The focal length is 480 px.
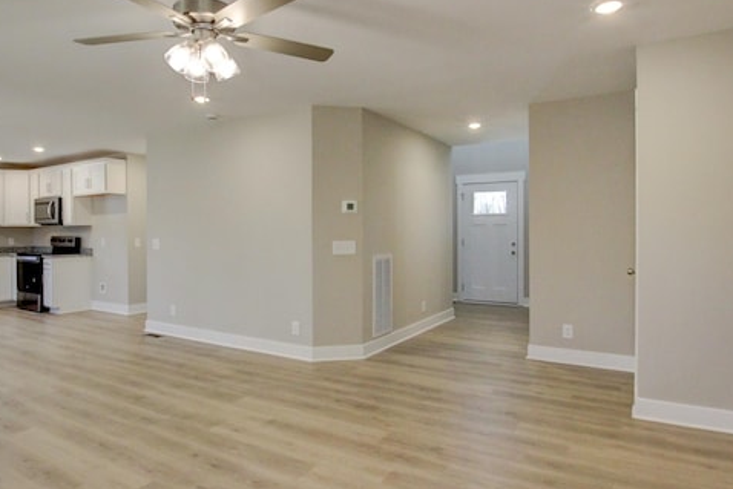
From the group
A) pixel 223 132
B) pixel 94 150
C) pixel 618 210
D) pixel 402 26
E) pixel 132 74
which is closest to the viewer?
pixel 402 26

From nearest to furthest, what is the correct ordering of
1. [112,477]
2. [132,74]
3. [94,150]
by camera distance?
[112,477] → [132,74] → [94,150]

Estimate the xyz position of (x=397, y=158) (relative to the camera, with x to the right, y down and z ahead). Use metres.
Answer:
(0.34, -0.96, 5.31)

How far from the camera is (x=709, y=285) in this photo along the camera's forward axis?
303 cm

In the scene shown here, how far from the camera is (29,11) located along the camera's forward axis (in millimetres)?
2407

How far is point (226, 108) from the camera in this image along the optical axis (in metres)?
4.51

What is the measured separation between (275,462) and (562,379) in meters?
2.57

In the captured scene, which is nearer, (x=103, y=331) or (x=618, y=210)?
(x=618, y=210)

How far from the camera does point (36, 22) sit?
8.32 ft

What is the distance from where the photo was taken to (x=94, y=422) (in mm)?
3004

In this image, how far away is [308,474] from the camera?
2444 mm

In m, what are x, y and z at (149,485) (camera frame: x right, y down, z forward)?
(-1.06, 1.17, 2.28)

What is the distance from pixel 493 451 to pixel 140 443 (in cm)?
203

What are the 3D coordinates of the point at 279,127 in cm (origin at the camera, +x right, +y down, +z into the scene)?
(-88, -117, 470)

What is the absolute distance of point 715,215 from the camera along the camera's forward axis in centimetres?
300

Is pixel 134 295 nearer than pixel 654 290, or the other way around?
pixel 654 290

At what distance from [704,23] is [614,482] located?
2574mm

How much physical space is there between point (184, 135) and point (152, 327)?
7.65ft

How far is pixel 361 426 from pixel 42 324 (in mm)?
5278

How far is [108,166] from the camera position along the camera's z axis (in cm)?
663

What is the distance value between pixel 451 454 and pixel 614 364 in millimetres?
2359

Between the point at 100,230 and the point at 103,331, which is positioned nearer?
the point at 103,331

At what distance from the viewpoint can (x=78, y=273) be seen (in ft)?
23.4
